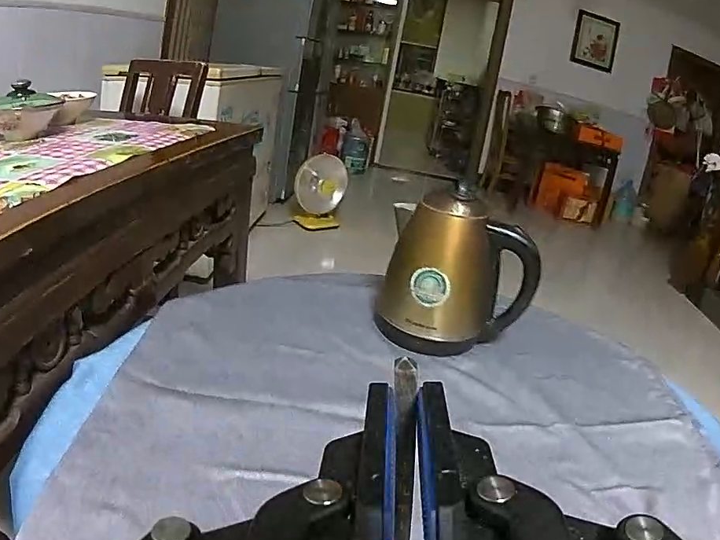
Carrying the grey cloth at (225, 408) to the brass kettle means a horizontal move to the right in the frame.
In this photo, the way the grey cloth at (225, 408) must go, left or right, to reach the black handle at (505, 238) is right.
The answer for where the black handle is vertically in the image relative to the grey cloth at (225, 408) is up.
Vertical direction of the grey cloth at (225, 408) from the brass kettle in the frame: down
